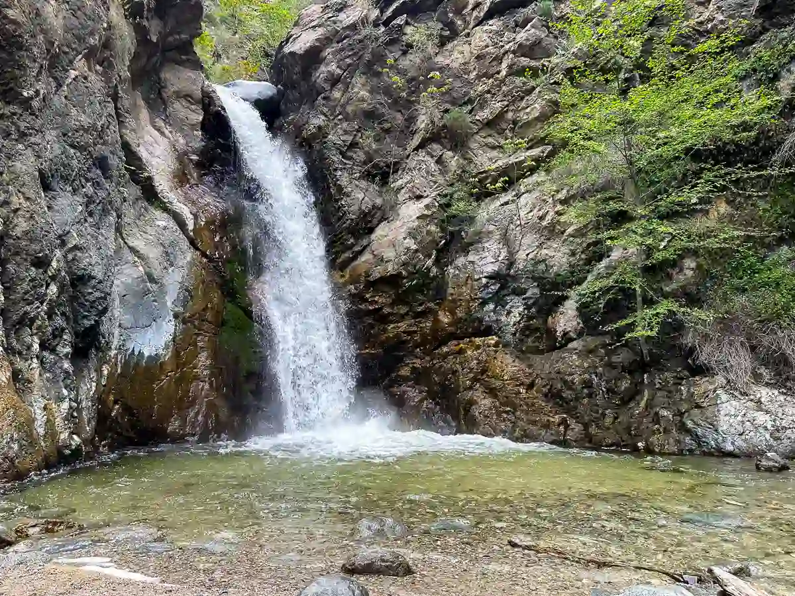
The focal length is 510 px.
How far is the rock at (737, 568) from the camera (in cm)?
369.7
